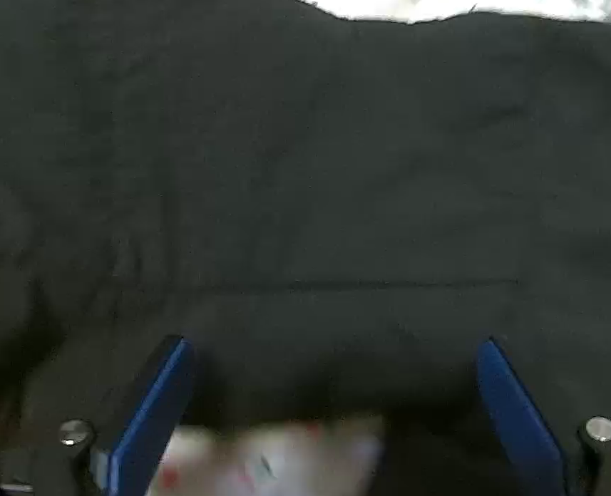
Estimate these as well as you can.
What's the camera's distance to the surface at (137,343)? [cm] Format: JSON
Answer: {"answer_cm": 12.7}
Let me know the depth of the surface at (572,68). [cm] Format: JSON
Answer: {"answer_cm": 20.6}
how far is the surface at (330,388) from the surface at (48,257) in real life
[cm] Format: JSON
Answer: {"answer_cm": 10.2}
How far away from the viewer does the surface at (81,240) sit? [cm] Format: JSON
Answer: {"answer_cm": 13.1}
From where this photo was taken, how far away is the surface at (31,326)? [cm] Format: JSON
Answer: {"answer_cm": 11.7}
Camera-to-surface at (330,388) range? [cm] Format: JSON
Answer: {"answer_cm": 14.0}
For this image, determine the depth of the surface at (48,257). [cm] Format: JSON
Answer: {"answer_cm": 12.4}
